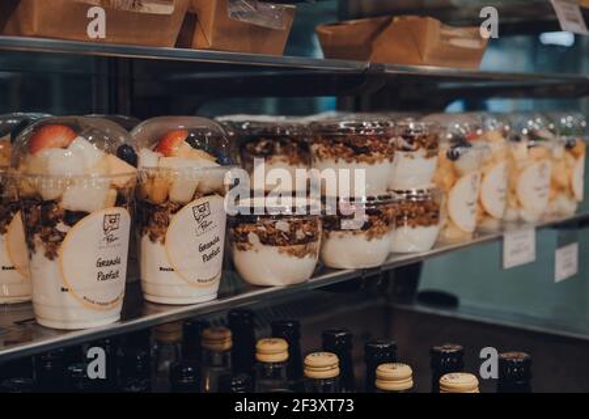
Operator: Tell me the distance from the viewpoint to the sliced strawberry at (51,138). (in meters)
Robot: 0.955
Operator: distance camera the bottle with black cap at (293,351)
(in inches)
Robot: 49.2
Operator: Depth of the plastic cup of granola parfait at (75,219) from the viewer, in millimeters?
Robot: 943
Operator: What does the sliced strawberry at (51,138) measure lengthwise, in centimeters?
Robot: 3.4
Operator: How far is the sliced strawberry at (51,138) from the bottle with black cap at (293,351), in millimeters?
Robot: 389
